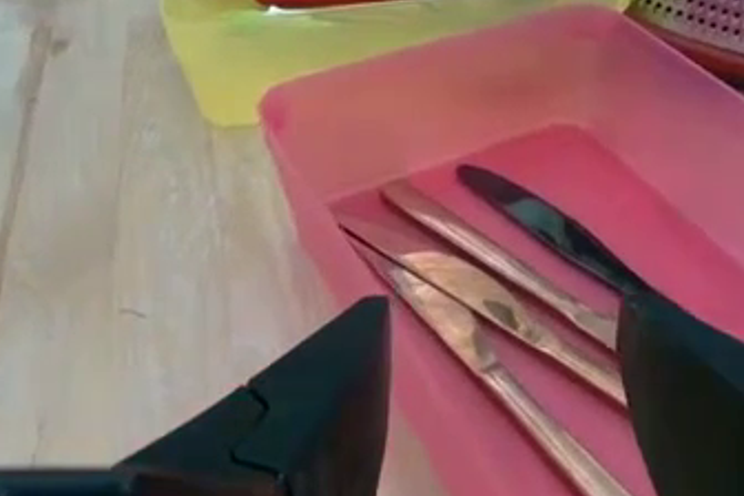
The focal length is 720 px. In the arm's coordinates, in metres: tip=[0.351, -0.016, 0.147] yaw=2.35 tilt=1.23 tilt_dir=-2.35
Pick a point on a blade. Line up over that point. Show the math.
Blade: at (550, 226)
Going straight down, the gripper lands: below the picture
Error right in the picture ≈ 0.041 m
Error up in the picture ≈ 0.175 m
Picture right, in the arm's axes = (cos(yaw), sin(yaw)) = (cos(2.35), sin(2.35)) = (-0.703, 0.711)
Picture up, in the arm's axes = (-sin(yaw), cos(yaw)) = (-0.711, -0.703)
Move = error right × picture right + error up × picture up = 0.041 × (-0.703, 0.711) + 0.175 × (-0.711, -0.703) = (-0.153, -0.094) m
New position = tip + move = (0.351, -0.016) + (-0.153, -0.094) = (0.198, -0.110) m
Length of the move = √((-0.153)² + (-0.094)²) = 0.180 m
Already lined up (within 0.02 m)? 0.180 ≥ 0.02, so no
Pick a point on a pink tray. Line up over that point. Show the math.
Pink tray: at (554, 98)
Going straight down, the gripper lands: below the picture
Error right in the picture ≈ 0.052 m
Error up in the picture ≈ 0.258 m
Picture right, in the arm's axes = (cos(yaw), sin(yaw)) = (cos(2.35), sin(2.35)) = (-0.703, 0.711)
Picture up, in the arm's axes = (-sin(yaw), cos(yaw)) = (-0.711, -0.703)
Move = error right × picture right + error up × picture up = 0.052 × (-0.703, 0.711) + 0.258 × (-0.711, -0.703) = (-0.220, -0.144) m
New position = tip + move = (0.351, -0.016) + (-0.220, -0.144) = (0.131, -0.160) m
Length of the move = √((-0.220)² + (-0.144)²) = 0.263 m
Already lined up (within 0.02 m)? 0.263 ≥ 0.02, so no
